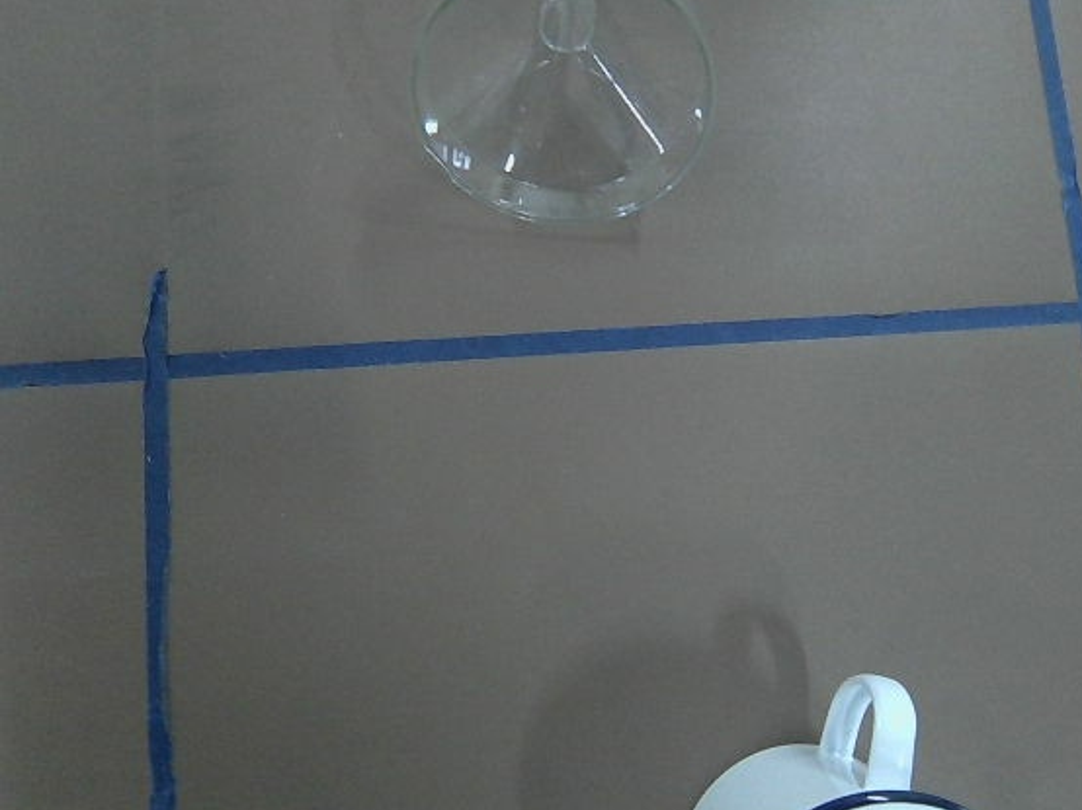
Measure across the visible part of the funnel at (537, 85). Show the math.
Real size: about 12.8 cm
Edges: (415, 85), (711, 85)
Size in pixels = 711 - 415 = 296 px
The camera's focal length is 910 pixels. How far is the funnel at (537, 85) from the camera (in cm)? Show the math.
Distance from the camera = focal length * real size / size in pixels = 910 * 12.8 / 296 = 39.4 cm
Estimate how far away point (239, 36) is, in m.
0.380
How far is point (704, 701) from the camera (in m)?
0.367
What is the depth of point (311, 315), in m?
0.369
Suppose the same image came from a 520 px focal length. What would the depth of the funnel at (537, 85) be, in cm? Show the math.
Distance from the camera = focal length * real size / size in pixels = 520 * 12.8 / 296 = 22.5 cm
